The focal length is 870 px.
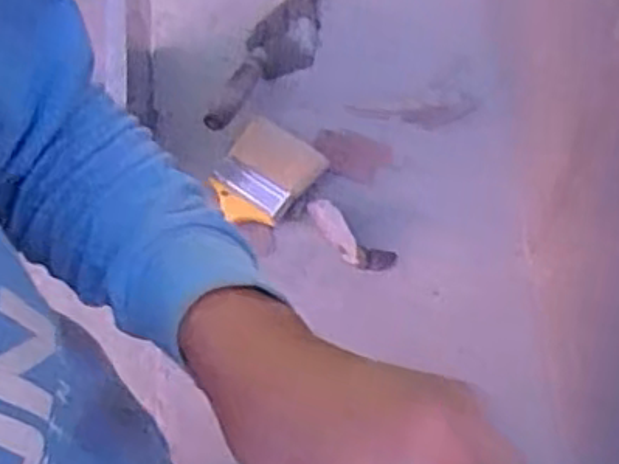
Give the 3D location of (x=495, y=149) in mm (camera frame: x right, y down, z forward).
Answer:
(205, -90, 943)

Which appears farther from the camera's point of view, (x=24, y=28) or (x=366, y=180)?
(x=366, y=180)

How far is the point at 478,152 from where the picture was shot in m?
0.959

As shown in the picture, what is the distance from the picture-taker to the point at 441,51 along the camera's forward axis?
3.423ft

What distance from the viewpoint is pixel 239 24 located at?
3.570 feet

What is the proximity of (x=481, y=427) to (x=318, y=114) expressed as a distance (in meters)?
0.758

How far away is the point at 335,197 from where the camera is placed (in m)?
0.974

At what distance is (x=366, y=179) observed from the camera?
0.978 meters

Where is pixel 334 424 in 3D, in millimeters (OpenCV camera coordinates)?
(8, 65, 290)

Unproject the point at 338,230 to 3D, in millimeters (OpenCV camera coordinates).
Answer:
(32, -2, 944)

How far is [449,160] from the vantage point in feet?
3.179

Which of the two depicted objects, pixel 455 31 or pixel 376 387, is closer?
pixel 376 387

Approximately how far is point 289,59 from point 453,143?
236 millimetres

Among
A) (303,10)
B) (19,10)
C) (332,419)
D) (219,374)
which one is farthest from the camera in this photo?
(303,10)

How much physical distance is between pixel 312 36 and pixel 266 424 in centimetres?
82.4

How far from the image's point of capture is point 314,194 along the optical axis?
3.153ft

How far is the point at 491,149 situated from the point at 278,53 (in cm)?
29.5

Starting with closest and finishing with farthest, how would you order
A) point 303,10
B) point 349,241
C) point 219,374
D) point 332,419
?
point 332,419 → point 219,374 → point 349,241 → point 303,10

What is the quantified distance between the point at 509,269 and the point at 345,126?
0.258 m

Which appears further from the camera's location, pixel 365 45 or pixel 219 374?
pixel 365 45

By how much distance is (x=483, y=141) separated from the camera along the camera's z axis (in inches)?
37.72

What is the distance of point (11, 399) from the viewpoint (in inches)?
11.53

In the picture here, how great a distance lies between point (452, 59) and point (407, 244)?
242 millimetres
